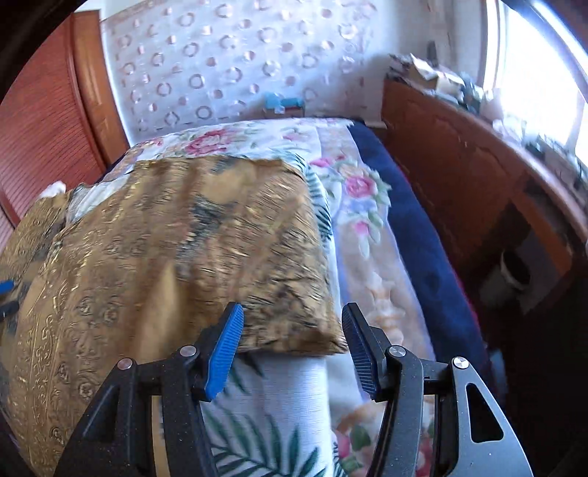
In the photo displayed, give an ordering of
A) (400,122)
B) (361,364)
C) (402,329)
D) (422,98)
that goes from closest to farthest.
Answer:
(361,364), (402,329), (422,98), (400,122)

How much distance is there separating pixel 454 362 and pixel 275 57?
2032 millimetres

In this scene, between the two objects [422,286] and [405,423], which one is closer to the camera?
[405,423]

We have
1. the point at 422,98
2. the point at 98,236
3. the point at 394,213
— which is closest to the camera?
the point at 98,236

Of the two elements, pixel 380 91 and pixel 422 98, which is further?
pixel 380 91

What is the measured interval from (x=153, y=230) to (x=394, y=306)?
0.446 meters

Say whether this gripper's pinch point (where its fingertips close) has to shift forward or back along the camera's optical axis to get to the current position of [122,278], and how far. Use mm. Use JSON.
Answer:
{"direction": "forward", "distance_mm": 33}

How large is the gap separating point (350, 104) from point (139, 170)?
1.892m

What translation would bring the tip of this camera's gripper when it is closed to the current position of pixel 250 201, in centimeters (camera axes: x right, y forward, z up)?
(-4.1, 8.9, 8.7)

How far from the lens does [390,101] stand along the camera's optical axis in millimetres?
1437

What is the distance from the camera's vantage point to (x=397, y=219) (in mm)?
609

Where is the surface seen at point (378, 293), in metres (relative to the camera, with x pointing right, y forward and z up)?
(0.185, 0.468, -0.085)

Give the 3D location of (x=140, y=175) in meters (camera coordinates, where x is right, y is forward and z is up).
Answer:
(-0.233, 0.289, 0.120)

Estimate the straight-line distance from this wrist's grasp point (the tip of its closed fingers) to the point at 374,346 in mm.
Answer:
60

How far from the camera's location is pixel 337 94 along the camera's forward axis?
1.562m

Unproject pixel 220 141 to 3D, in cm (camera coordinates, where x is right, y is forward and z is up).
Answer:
(-35.4, 102.3, 55.6)

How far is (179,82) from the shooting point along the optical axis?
1378mm

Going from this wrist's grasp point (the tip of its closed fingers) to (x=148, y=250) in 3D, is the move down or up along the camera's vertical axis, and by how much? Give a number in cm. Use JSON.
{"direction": "up", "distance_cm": 3.9}

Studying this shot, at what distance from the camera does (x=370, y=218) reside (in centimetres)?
62.1

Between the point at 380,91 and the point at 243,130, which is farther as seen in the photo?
the point at 380,91

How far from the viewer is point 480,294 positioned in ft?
2.635

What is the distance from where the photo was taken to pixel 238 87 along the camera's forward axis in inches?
59.32

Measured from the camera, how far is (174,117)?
162.5cm

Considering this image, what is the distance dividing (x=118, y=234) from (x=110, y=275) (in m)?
0.065

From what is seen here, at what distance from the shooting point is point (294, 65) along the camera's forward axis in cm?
138.6

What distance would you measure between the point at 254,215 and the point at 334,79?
190.5 cm

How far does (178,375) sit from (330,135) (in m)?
1.170
